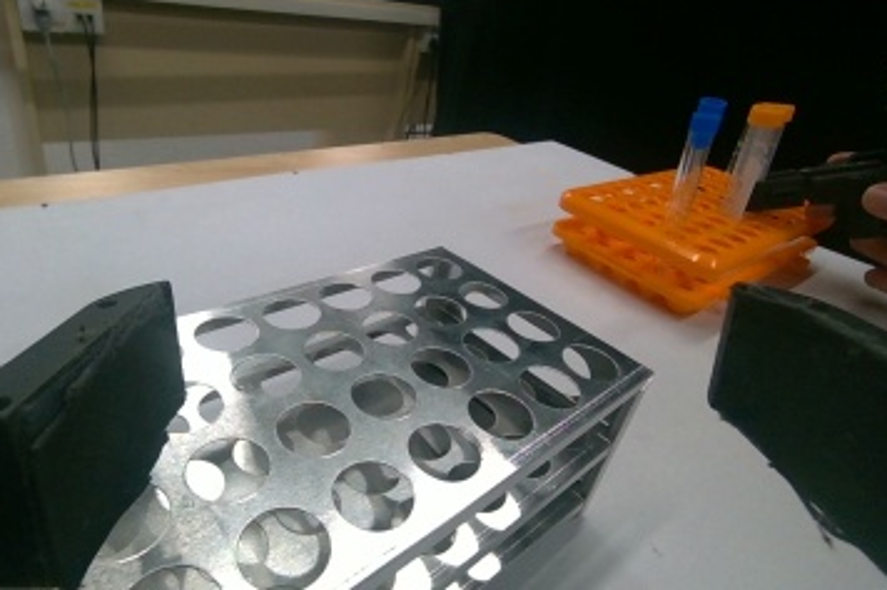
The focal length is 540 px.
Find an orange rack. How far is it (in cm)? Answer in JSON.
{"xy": [676, 260], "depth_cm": 34.6}
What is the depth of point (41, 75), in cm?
131.1
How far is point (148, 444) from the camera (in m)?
0.080
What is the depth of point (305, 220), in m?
0.411
